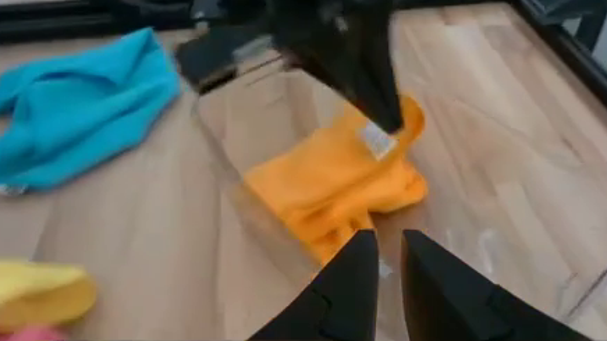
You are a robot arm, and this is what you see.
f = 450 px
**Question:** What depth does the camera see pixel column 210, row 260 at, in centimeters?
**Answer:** It's roughly 34.5 centimeters from the lens.

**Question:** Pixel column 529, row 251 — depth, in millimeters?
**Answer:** About 324 millimeters.

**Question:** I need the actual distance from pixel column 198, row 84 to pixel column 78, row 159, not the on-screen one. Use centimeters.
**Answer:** Estimated: 23.3 centimeters.

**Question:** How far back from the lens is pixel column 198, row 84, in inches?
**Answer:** Close to 9.3 inches.

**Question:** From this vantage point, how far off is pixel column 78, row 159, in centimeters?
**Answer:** Roughly 41.9 centimeters from the viewpoint.

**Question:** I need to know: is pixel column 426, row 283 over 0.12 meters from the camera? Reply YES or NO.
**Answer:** NO.

